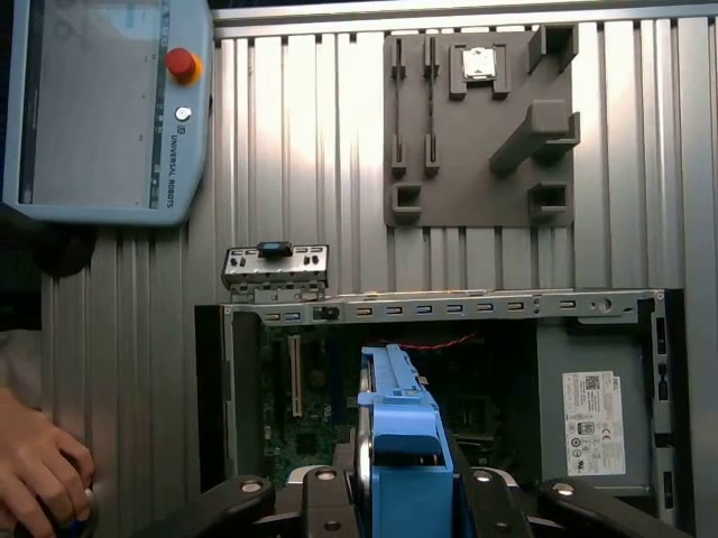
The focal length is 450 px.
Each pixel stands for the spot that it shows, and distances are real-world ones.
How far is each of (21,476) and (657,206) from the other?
74.0cm

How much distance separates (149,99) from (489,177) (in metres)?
0.386

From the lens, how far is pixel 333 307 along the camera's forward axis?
326 mm

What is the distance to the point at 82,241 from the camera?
511 millimetres

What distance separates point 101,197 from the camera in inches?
19.21

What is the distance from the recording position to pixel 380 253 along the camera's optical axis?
50.0 centimetres

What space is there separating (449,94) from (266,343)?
0.341 m

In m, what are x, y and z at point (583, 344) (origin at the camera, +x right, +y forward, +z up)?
(0.169, 0.332, -0.053)

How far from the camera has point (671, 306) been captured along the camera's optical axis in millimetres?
317

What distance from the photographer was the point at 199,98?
48.3cm

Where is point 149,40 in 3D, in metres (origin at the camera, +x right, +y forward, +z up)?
(-0.233, 0.490, 0.261)

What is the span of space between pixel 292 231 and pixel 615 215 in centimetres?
36.1

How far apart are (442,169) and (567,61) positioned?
0.173 metres

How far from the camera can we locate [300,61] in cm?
51.3

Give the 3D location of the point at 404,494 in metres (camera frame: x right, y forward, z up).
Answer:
(0.011, 0.110, -0.055)

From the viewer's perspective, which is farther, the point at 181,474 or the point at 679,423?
the point at 181,474

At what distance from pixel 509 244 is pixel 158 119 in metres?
0.412

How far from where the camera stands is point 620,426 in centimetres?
32.9

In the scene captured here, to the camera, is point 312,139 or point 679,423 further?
point 312,139

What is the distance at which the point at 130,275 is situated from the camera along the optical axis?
516 millimetres
